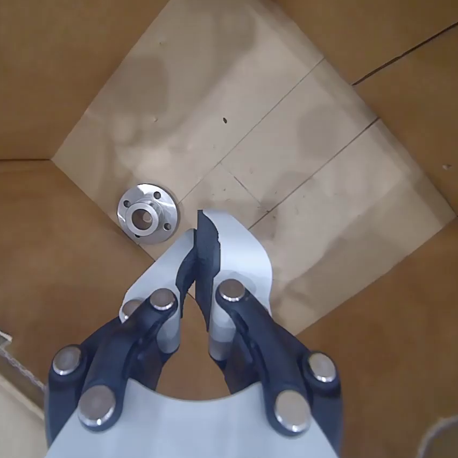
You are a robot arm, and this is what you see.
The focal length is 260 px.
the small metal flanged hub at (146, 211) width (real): 6 centimetres
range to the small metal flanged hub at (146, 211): 24 centimetres
